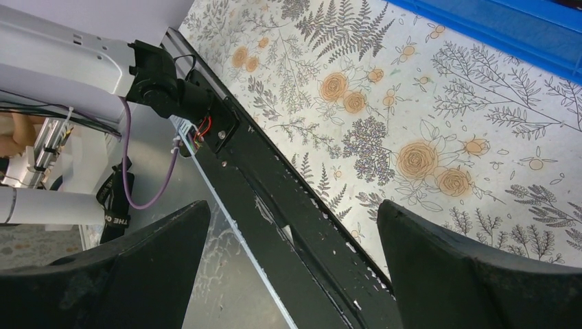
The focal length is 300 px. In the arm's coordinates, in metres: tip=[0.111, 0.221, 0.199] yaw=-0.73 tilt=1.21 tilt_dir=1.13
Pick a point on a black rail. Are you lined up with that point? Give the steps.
Black rail: pixel (288, 205)
Where the gripper would land if lowered straight down: (410, 220)
Gap right in the image ≈ -0.154 m
Gap up in the image ≈ 0.026 m
Image right, in the arm's axes = (cos(yaw), sin(yaw)) = (cos(-0.73), sin(-0.73)) = (0.745, -0.667)
Image up, in the arm's axes = (-sin(yaw), cos(yaw)) = (0.667, 0.745)
Move = gap right × image right + gap up × image up = -0.154 × (0.745, -0.667) + 0.026 × (0.667, 0.745) = (-0.097, 0.122) m
New position = tip + move = (0.111, 0.221) + (-0.097, 0.122) = (0.014, 0.343) m
Distance to move = √((-0.097)² + 0.122²) = 0.156 m
Lined up (within 0.02 m)? 0.156 ≥ 0.02, so no
